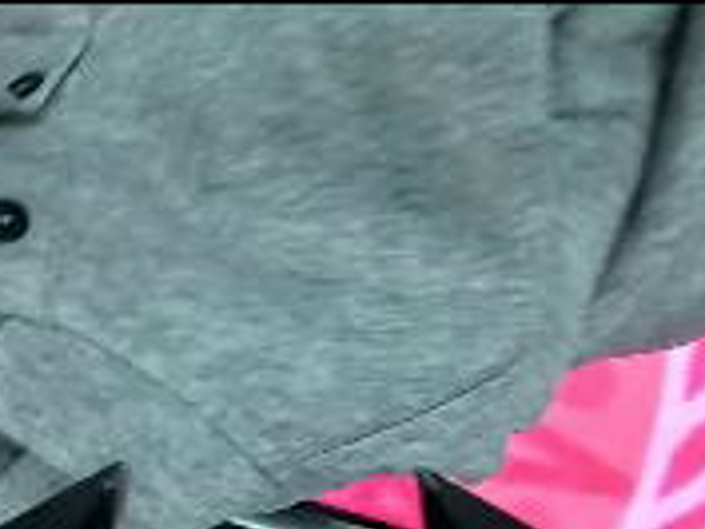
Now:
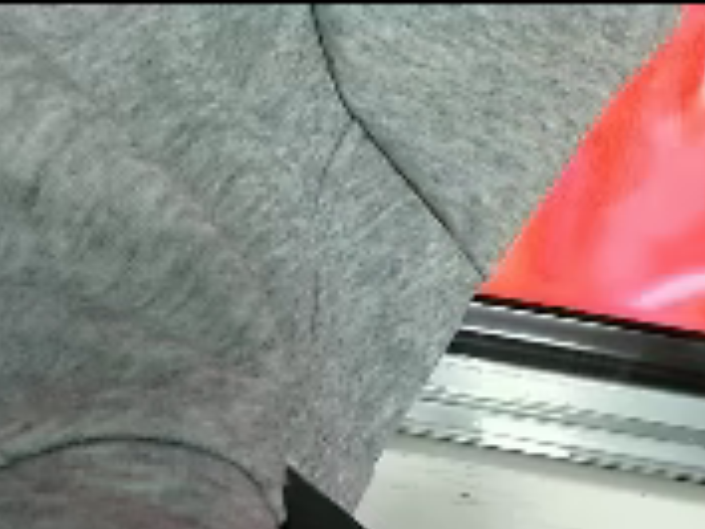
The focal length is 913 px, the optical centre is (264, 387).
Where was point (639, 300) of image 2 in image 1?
out of view
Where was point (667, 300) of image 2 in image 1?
out of view
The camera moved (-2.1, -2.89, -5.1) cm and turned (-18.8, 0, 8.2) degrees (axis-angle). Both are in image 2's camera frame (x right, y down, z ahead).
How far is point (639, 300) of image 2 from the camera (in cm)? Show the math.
Same point in image 1: out of view, so can't triangulate
Depth by eye: about 40.2 cm
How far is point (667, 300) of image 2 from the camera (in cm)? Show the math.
Same point in image 1: out of view, so can't triangulate
Depth by eye: about 40.1 cm
